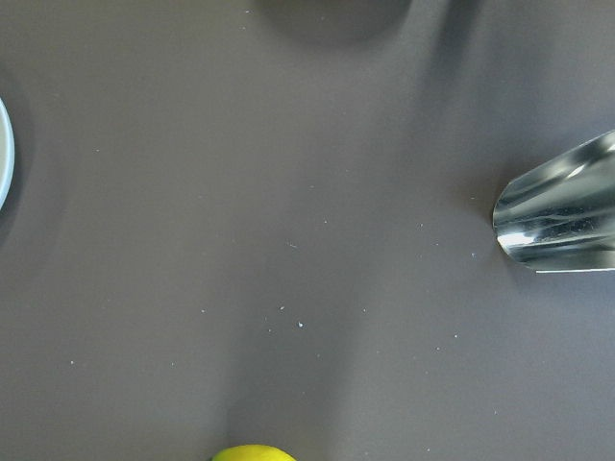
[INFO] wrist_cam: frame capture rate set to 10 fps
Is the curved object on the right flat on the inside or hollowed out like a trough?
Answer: Hollowed out like a trough
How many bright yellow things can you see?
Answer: One
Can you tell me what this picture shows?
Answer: A mostly bare dark grey surface with small pale specks, a shiny curved metal piece at the right, a pale rounded rim at the left edge and the top of a yellow rounded object at the bottom.
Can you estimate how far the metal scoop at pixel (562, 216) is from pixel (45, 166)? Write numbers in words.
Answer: forty-two centimetres
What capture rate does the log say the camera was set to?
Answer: 10 fps
